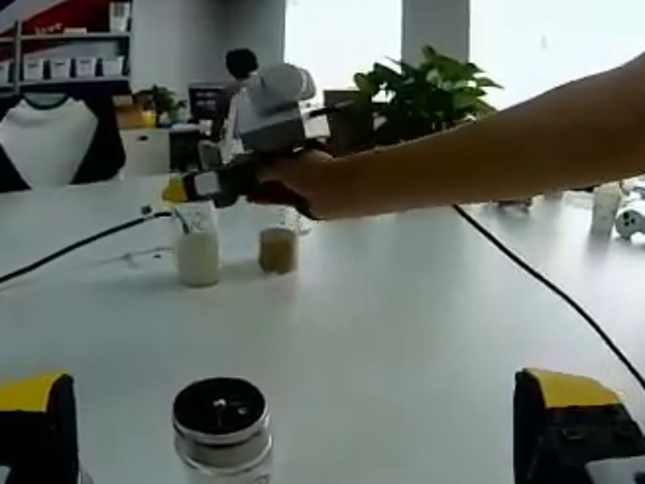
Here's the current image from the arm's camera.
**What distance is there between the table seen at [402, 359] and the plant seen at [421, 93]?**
I'd say 72.7 centimeters.

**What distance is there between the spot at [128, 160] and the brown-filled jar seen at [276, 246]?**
I'd say 245.4 centimeters.

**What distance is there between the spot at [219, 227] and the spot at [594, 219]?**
I'd say 74.6 centimeters.

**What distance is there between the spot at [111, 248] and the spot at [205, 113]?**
I'd say 286.0 centimeters.

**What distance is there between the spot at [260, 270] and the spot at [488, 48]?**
I'd say 251.1 centimeters.

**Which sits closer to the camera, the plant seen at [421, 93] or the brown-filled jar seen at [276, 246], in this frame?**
The brown-filled jar, it seems.

